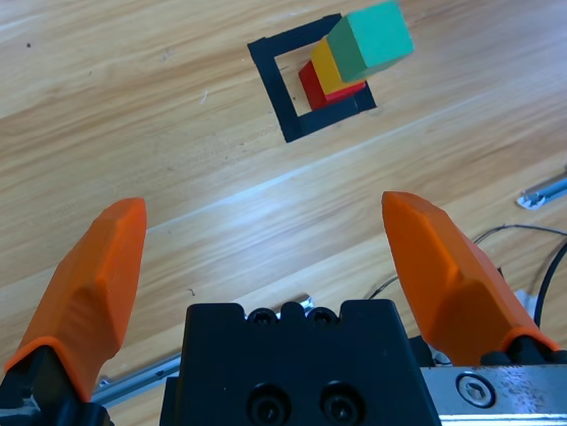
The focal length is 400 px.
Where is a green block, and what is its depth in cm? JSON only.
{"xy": [369, 40], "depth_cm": 27.7}
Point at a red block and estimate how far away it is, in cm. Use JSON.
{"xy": [319, 101], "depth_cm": 37.2}
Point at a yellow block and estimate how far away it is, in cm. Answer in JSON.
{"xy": [326, 68], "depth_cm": 33.0}
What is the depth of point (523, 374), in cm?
7.1
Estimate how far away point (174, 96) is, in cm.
37.3
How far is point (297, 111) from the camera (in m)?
0.390
